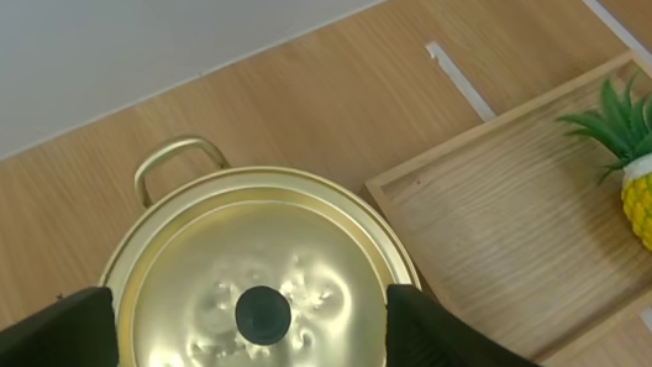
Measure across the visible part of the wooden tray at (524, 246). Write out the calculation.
Physical span ≈ 16.0 cm
Opposite edges: (504, 115), (610, 327)
Span in the image = sqrt((610 - 504)^2 + (327 - 115)^2) = 237 px
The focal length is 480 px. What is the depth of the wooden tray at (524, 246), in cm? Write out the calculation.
Distance = focal length * physical span / span in the image = 480 * 16.0 / 237 = 32.4 cm
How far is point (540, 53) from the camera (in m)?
0.414
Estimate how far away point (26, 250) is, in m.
0.327
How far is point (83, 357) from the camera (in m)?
0.101
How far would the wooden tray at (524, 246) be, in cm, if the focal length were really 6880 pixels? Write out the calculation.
Distance = focal length * physical span / span in the image = 6880 * 16.0 / 237 = 464.5 cm
